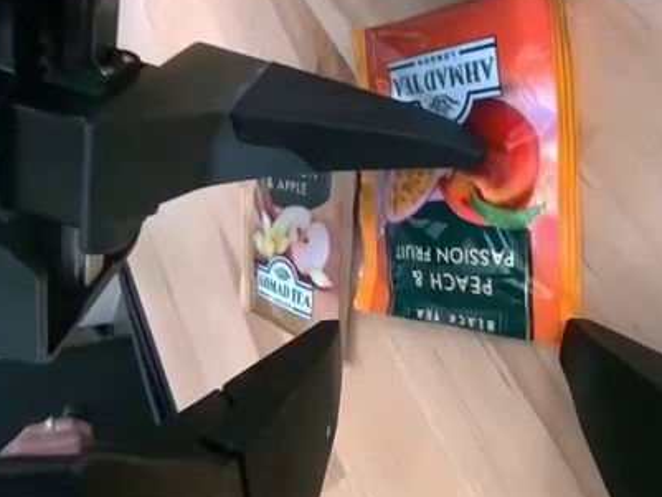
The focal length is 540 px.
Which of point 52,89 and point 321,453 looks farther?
point 52,89

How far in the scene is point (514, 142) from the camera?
0.110 metres

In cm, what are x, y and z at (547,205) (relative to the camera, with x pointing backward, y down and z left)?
(-10.6, -0.9, -4.5)

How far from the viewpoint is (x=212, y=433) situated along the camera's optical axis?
6.5 cm

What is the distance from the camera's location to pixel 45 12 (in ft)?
0.395

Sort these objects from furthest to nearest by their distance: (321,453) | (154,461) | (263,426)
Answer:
(321,453) → (263,426) → (154,461)

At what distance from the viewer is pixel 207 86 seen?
12.7cm

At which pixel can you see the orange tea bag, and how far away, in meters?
(514, 146), 0.110 meters

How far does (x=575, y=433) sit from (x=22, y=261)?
13.1 centimetres

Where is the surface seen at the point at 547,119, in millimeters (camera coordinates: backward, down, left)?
(-103, -26, -44)

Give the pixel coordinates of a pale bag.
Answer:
(289, 265)

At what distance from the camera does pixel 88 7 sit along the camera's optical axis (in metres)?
0.120

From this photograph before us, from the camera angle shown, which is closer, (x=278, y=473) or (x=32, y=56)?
(x=278, y=473)

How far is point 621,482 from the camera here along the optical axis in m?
0.079

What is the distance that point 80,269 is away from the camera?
0.150 m

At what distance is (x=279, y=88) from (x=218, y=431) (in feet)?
0.277

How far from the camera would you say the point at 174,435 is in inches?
2.57

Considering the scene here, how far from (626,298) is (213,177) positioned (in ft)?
0.311

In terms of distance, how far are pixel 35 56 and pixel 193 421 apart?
0.092 metres
